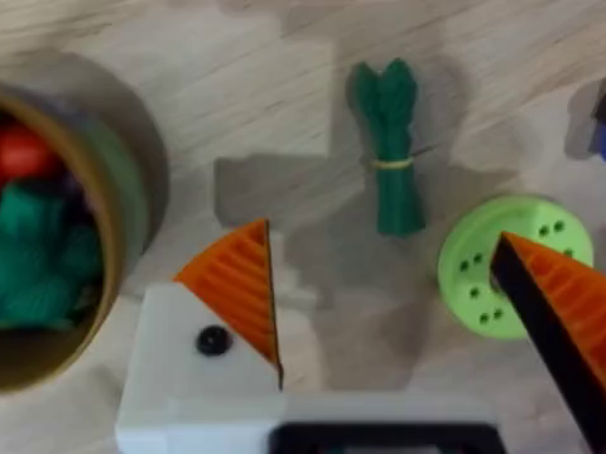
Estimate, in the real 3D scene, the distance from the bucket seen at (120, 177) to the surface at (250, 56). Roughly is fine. About 11 centimeters
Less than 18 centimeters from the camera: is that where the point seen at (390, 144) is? No
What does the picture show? It shows a gripper with orange fingers over a pale wood-grain surface with a tied green bundle, a green disc with holes and a round container of colourful items.
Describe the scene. A gripper with orange ridged fingers is held above a light wood-grain surface. On the surface are a green bundle tied with a thin band and a light green disc with small holes. At the left is a round container holding green and red items.
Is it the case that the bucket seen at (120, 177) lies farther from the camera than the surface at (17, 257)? Yes
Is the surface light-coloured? Yes, it is light.
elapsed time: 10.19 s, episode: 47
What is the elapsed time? The elapsed time is 10.19 s.
